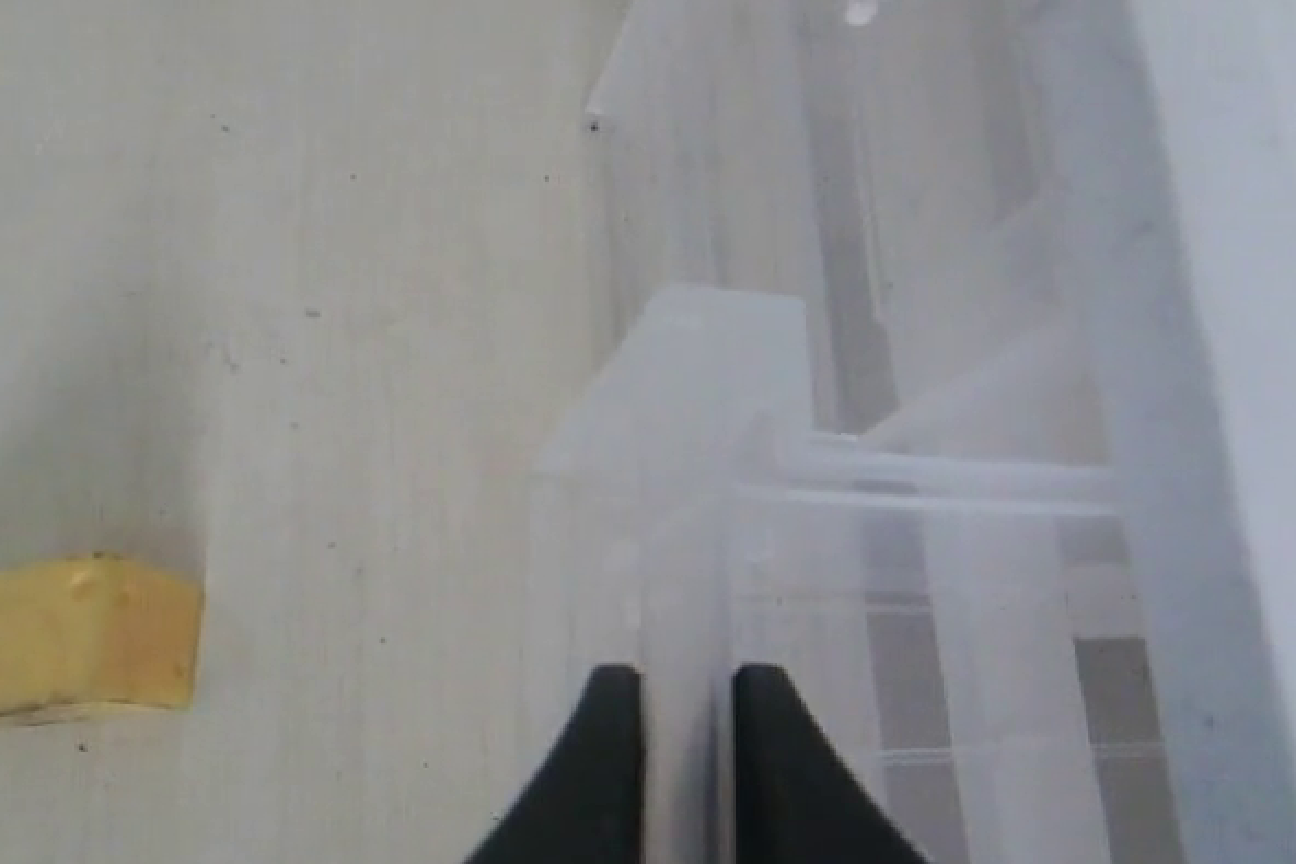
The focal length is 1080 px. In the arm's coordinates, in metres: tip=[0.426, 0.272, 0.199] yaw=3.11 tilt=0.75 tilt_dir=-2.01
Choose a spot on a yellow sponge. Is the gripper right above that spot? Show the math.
Yellow sponge: pixel (99, 631)
Going straight down, the gripper lands at: (424, 783)
Gap right in the picture: about -0.081 m
Gap up in the picture: about 0.031 m
Picture right, in the arm's axes = (cos(yaw), sin(yaw)) = (cos(3.11), sin(3.11)) = (-1.000, 0.032)
Picture up, in the arm's axes = (-sin(yaw), cos(yaw)) = (-0.032, -1.000)
Move = gap right * picture right + gap up * picture up = -0.081 * (-1.000, 0.032) + 0.031 * (-0.032, -1.000) = (0.080, -0.034) m
Target = tip + move = (0.426, 0.272) + (0.080, -0.034) = (0.506, 0.238) m
Distance to move = sqrt(0.080^2 + (-0.034)^2) = 0.087 m
Lined up (within 0.02 m)? 0.087 >= 0.02, so no
